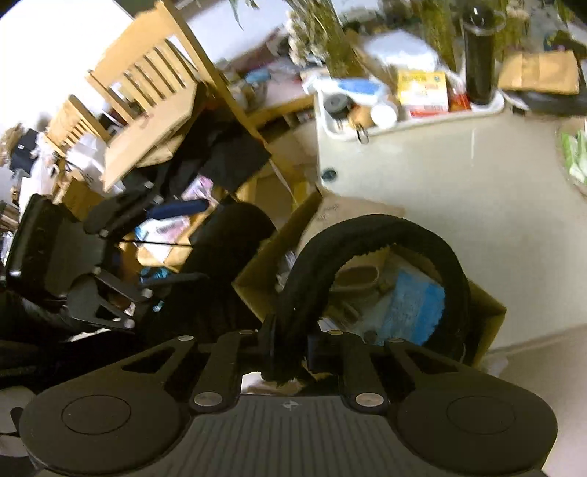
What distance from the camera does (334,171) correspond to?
527 millimetres

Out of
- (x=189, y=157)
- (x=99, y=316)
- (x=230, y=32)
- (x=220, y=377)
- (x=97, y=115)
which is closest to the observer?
(x=220, y=377)

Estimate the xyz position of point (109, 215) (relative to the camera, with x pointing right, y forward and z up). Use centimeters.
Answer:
(-17.8, 22.6, 4.0)

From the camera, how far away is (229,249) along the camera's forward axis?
415mm

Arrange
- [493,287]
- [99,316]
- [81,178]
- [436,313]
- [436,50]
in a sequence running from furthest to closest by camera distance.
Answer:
[81,178] → [436,50] → [493,287] → [436,313] → [99,316]

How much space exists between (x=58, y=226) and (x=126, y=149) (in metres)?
0.567

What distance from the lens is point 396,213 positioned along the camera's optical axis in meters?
0.256

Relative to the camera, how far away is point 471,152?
0.409 m

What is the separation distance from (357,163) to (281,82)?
57.9cm

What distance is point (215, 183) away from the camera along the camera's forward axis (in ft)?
2.139

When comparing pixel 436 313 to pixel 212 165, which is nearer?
pixel 436 313

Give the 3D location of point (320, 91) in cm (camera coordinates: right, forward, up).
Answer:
(7.5, 59.7, 41.1)

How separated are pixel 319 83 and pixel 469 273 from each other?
546 millimetres

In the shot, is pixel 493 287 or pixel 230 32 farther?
pixel 230 32

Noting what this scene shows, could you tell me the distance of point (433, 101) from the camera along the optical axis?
441mm

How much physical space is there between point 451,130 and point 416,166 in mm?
122

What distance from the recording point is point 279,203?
1.101m

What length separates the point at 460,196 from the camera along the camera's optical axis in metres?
0.401

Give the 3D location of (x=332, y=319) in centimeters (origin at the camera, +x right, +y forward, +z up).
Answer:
(4.0, 25.6, -6.0)

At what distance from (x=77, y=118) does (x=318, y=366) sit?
1.131 metres

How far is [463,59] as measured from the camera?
45.9 centimetres

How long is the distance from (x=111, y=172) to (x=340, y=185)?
63.7 centimetres

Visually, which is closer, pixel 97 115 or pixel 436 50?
pixel 436 50
